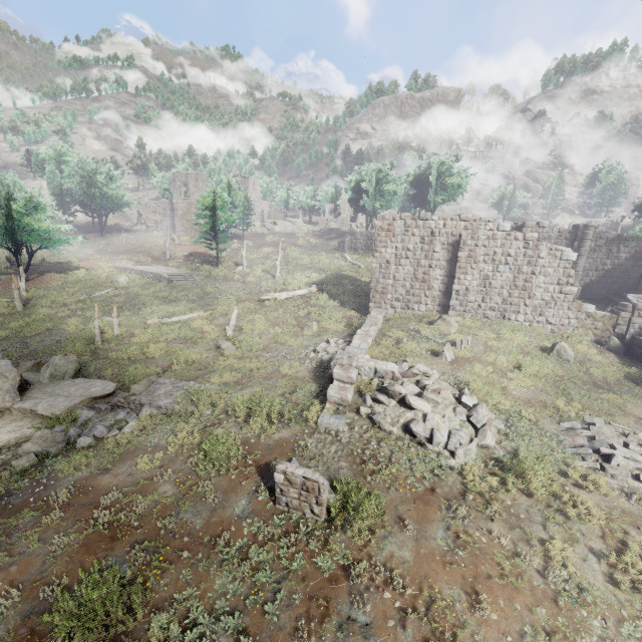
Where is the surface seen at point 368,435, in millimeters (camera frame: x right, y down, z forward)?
(1499, 3614, 10102)

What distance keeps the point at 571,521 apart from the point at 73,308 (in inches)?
1308

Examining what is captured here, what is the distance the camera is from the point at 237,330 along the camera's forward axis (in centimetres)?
2022

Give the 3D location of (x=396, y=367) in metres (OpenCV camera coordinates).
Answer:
(3.00, 1.85, 12.71)

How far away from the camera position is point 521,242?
1842 centimetres

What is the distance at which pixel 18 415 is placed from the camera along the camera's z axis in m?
12.3

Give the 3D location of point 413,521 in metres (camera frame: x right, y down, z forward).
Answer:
(2.30, 4.96, 7.95)

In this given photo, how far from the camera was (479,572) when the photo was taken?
711cm

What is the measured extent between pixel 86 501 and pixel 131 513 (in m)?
1.38

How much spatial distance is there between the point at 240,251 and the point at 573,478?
147 ft

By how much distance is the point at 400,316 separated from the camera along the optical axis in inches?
809

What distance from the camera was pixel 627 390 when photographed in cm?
1421

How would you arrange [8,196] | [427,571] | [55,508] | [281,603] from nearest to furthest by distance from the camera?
[281,603]
[427,571]
[55,508]
[8,196]

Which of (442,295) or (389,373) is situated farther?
(442,295)

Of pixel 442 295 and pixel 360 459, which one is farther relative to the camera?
pixel 442 295

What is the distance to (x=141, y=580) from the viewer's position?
6355 mm

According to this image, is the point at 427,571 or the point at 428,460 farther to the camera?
the point at 428,460

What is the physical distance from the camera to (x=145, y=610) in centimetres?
618

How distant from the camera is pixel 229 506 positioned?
8.09m

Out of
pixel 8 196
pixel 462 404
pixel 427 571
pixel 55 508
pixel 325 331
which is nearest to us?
pixel 427 571

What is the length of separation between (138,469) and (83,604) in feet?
10.2

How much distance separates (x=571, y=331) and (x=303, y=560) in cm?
1948

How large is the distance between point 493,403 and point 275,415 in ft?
27.3
